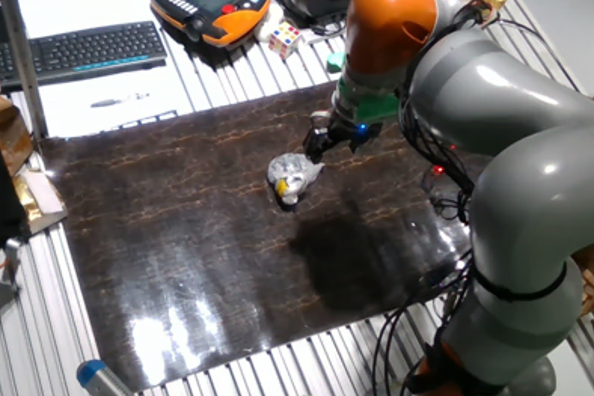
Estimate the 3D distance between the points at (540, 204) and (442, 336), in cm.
31.4
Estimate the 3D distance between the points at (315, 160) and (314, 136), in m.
0.081
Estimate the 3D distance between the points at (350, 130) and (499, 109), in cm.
40.8
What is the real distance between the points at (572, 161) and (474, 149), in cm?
16.9
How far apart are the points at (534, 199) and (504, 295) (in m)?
0.162
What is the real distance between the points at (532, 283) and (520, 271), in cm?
2.8
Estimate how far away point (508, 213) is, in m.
0.714
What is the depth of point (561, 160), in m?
0.705
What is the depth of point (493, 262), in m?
0.774
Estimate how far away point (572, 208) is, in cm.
69.6
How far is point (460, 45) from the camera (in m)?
0.861
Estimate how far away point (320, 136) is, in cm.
123.1
